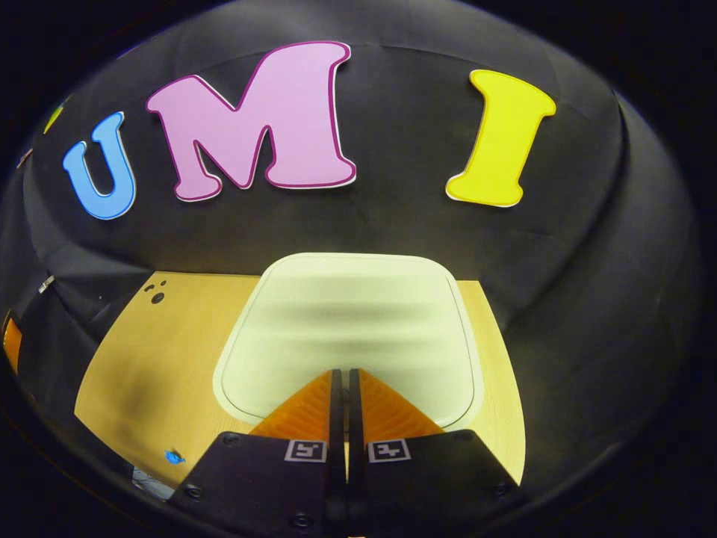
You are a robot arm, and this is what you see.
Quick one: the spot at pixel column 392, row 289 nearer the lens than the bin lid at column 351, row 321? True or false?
false

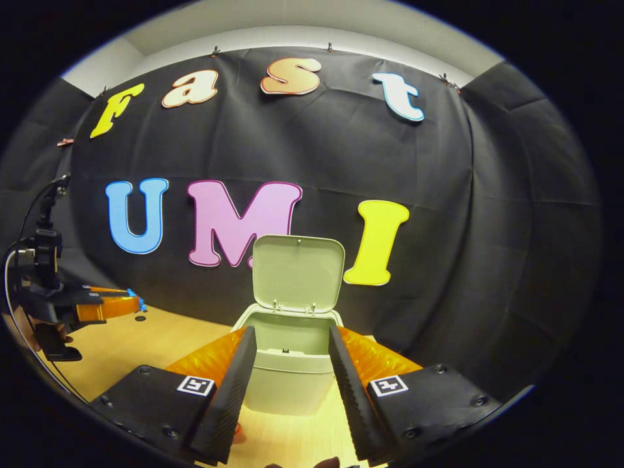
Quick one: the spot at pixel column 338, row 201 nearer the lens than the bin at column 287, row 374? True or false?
false

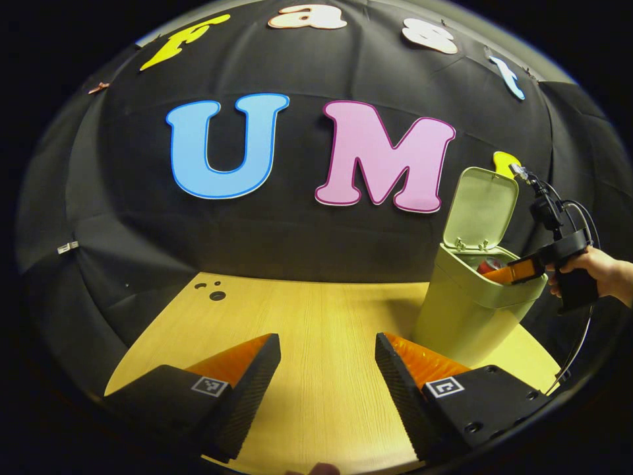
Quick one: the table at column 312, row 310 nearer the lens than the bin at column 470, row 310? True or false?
false

